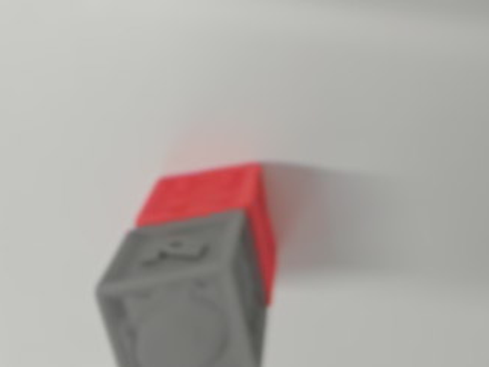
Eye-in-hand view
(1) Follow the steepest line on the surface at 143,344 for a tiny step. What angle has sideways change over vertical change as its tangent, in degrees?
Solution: 86
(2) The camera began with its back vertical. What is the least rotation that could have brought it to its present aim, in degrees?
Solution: 68
